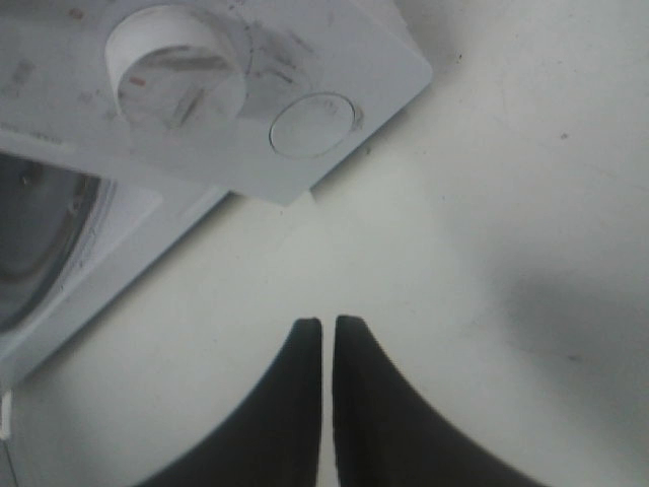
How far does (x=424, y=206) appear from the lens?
21.3cm

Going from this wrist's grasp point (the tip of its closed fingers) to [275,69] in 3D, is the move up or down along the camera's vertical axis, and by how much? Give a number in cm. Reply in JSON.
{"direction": "up", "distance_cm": 8.3}

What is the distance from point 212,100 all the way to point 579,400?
0.148m

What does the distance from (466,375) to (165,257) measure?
213mm

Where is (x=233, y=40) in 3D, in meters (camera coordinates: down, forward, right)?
(-0.055, 0.154, -0.027)

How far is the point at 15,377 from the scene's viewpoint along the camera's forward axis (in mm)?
369

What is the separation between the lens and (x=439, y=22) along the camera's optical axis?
227mm

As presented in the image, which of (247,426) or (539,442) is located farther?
(539,442)

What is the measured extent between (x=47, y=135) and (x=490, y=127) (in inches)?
6.22

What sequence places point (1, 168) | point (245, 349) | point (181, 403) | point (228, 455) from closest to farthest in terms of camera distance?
point (228, 455)
point (245, 349)
point (181, 403)
point (1, 168)

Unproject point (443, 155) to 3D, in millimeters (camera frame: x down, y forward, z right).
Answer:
(-28, 212, 50)

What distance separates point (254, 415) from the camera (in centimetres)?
7.7

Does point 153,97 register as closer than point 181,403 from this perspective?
Yes

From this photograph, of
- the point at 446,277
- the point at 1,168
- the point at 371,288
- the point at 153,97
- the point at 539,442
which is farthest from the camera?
the point at 1,168

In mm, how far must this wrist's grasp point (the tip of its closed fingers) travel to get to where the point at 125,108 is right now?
86

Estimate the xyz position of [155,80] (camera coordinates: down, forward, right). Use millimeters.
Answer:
(-38, 137, -45)

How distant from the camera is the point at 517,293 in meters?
0.182

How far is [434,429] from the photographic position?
0.240 feet

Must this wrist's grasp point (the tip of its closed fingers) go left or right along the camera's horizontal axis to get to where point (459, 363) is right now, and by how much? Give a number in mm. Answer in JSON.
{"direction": "right", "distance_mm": 51}

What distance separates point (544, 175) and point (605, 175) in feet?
0.065

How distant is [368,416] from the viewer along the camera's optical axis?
77 millimetres

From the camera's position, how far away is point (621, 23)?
177mm

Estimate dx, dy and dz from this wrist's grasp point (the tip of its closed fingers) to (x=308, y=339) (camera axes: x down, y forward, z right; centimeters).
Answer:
(-0.8, -1.7, -0.3)

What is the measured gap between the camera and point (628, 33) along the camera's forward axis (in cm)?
17.5

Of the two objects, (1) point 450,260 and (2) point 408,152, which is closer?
(1) point 450,260

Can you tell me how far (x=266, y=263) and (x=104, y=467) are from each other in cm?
18.2

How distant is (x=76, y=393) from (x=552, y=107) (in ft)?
1.176
